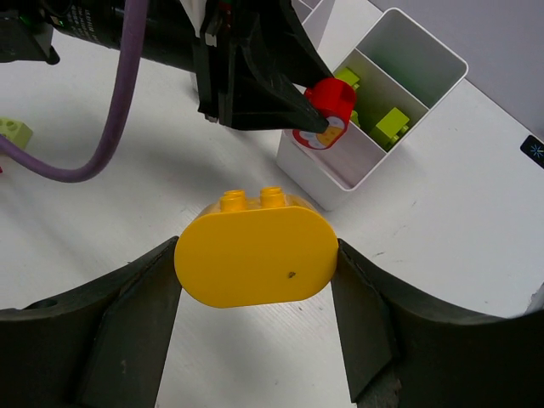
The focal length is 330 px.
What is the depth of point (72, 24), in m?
0.215
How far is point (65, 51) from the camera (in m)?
0.412
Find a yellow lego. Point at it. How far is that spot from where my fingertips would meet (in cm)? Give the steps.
Where the fingertips would meet: at (258, 246), depth ≈ 14.9 cm
Yellow lego: at (261, 250), depth ≈ 12.6 cm
Ahead = object depth - fingertip depth = 12.6 - 14.9 = -2.3 cm
Right of the fingertips ≈ 0.2 cm
Down from the fingertips ≈ -0.1 cm
Total distance = √(ahead² + right² + down²) = √((-2.3)² + 0.2² + (-0.1)²) = 2.3 cm
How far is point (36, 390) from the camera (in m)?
0.058
